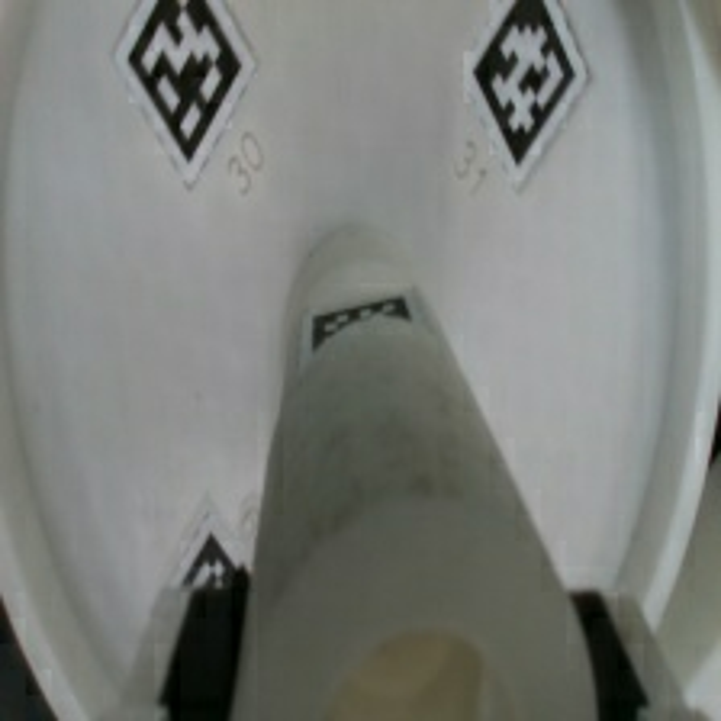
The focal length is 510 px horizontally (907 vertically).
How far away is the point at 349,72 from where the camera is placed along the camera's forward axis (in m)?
0.131

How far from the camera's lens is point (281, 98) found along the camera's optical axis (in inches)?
5.14

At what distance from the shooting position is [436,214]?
139 millimetres

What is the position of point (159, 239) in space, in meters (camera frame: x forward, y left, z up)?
(0.134, 0.054, 0.017)

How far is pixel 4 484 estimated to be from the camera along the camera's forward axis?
0.133 metres

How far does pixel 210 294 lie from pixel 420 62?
65 millimetres

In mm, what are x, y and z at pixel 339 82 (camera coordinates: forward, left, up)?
(131, 7, 40)

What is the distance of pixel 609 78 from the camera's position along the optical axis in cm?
13.7

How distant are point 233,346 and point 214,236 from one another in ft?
0.058

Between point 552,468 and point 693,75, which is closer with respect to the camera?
point 693,75

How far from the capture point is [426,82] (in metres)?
0.133

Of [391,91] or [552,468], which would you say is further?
[552,468]

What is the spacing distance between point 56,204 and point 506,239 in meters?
0.119

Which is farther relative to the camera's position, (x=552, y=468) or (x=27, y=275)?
(x=552, y=468)

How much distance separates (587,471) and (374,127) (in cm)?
8.7

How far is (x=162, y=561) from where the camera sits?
0.490 ft

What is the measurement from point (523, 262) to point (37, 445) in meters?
0.137

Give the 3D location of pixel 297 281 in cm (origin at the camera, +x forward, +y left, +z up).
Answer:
(13.8, 1.8, 1.1)

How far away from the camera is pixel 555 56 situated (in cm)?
13.5

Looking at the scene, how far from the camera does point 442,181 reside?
0.138m

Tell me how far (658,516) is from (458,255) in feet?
0.248
